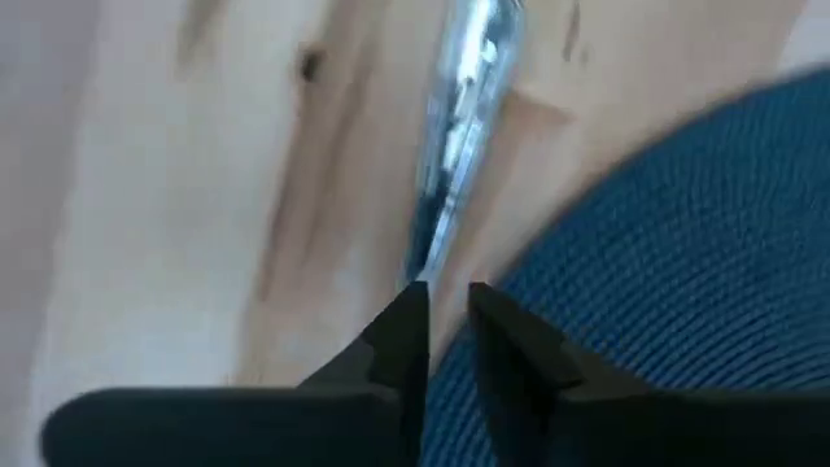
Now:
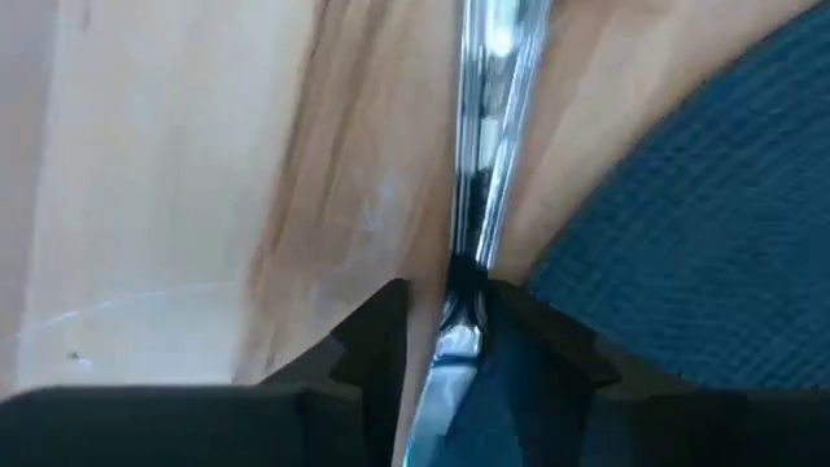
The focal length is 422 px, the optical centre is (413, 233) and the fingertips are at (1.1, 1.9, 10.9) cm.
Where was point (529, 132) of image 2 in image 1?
[470, 208]
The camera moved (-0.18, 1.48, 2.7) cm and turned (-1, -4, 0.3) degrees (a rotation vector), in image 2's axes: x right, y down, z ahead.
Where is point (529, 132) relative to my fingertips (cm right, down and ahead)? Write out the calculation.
In image 1: (470, 208)
Lens distortion: small
Corrected for the turn = (470, 208) rotated by (1, 4, -0.3) degrees = (500, 200)
Disparity in y = 200 - 132 = 68 px
Pixels from centre = 200 - 233 = -33 px
Depth = (focal length * move down - pixels from centre * move ahead) / disparity = (422 * 1.48 - (-33) * 2.7) / 68 = (624.56 - (-89.1)) / 68 = 713.66 / 68 = 10.5 cm
Right of the camera = (x - centre x) * depth / focal length = (529 - 413) * 10.5 / 422 = 2.9 cm
Down from the camera = (y - centre y) * depth / focal length = (132 - 233) * 10.5 / 422 = -2.5 cm
From the fingertips = (right, down, depth) - fingertips = (2.9, -2.5, 10.5) - (1.1, 1.9, 10.9) = (1.8, -4.4, -0.4) cm
Between the fingers? no
